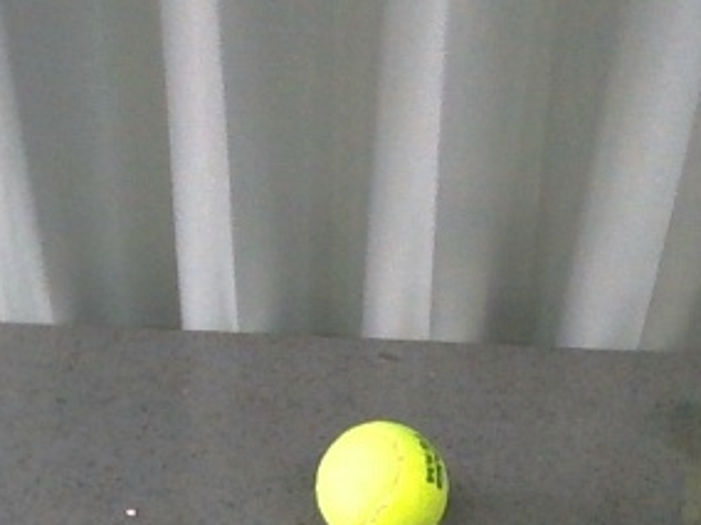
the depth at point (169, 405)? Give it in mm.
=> 614 mm
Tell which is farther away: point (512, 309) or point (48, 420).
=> Point (512, 309)
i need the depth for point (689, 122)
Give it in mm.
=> 632 mm
